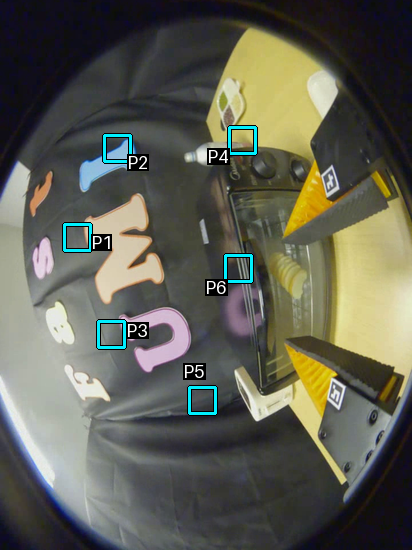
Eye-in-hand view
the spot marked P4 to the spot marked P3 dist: 90.3 centimetres
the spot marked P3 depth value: 68.0 centimetres
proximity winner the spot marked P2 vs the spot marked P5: the spot marked P2
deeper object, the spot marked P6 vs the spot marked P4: the spot marked P4
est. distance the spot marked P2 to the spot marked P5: 123.9 centimetres
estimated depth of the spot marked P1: 58.3 centimetres
